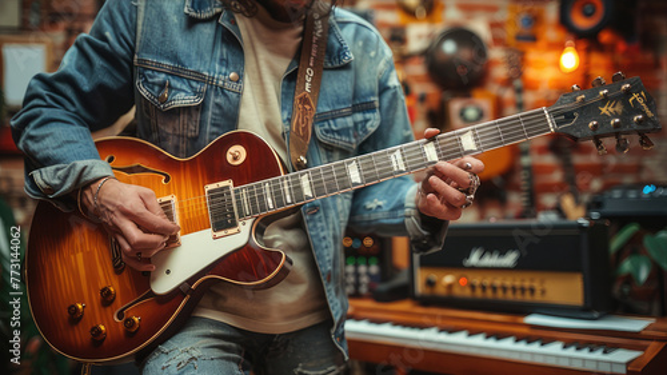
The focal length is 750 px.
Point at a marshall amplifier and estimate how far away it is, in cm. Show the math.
Location: (518, 268)
Edge pixels: (411, 271), (608, 266)
Apparent span = √((608 - 411)² + (271 - 266)²) = 197 px
True span ≈ 47.8 cm
Depth = focal length × true span / apparent span = 750 × 47.8 / 197 = 182.0 cm
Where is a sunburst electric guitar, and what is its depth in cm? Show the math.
Location: (234, 216)
Edge pixels: (31, 291), (639, 83)
Apparent span = √((639 - 31)² + (291 - 83)²) = 643 px
True span ≈ 98.6 cm
Depth = focal length × true span / apparent span = 750 × 98.6 / 643 = 115.0 cm
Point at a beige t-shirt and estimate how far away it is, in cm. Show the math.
Location: (290, 228)
Edge pixels: (260, 7), (274, 332)
Apparent span = √((274 - 260)² + (332 - 7)²) = 325 px
True span ≈ 53.3 cm
Depth = focal length × true span / apparent span = 750 × 53.3 / 325 = 123.0 cm
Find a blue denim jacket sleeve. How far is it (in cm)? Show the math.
Location: (392, 192)
Edge pixels: (379, 48), (416, 251)
Apparent span = √((416 - 379)² + (251 - 48)²) = 206 px
True span ≈ 36.1 cm
Depth = focal length × true span / apparent span = 750 × 36.1 / 206 = 131.4 cm
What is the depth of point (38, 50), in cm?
232.4
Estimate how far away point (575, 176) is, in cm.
250.2
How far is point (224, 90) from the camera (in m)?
1.219
